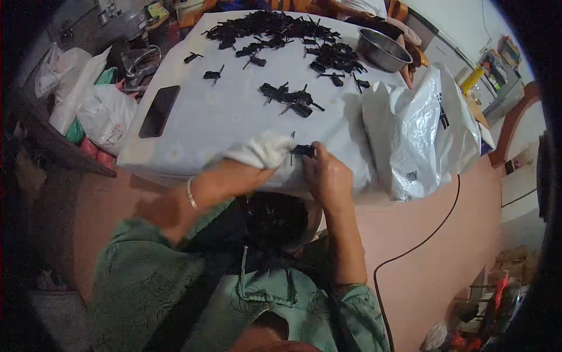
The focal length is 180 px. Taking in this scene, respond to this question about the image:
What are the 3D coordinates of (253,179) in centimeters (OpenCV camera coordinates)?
(-3.1, 0.7, 25.7)

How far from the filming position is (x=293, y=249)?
491mm

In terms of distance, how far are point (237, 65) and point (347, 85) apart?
12.69 inches

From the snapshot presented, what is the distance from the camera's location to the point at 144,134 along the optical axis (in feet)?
1.14

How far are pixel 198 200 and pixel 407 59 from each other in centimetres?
95.7

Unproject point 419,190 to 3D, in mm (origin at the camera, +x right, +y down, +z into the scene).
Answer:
(330, 35, 313)

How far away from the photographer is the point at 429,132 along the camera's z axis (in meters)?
0.27

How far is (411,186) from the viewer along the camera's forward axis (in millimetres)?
308

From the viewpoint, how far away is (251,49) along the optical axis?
466 mm

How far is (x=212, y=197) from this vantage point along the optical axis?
0.24 m

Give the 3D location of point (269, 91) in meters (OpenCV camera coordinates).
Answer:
(-0.013, -0.203, 0.405)

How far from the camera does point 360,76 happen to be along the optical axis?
457 mm

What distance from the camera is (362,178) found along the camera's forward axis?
14.13 inches

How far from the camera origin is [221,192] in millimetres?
245
